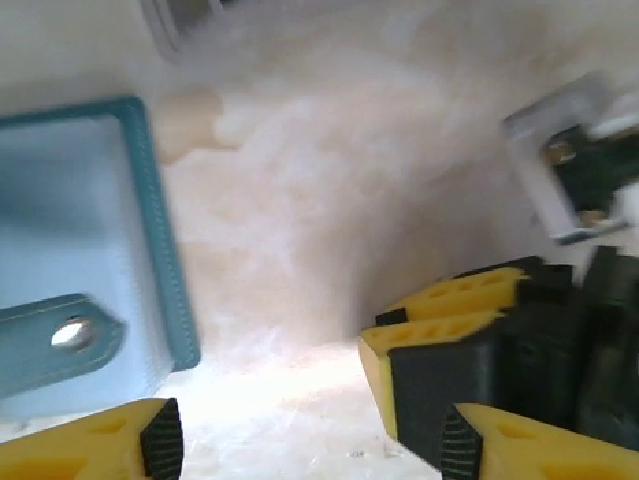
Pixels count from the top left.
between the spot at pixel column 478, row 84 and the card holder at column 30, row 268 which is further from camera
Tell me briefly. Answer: Probably the spot at pixel column 478, row 84.
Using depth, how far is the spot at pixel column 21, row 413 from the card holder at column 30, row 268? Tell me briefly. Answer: That's roughly 56 mm.
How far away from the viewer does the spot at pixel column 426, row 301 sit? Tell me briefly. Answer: Maybe 214 mm.
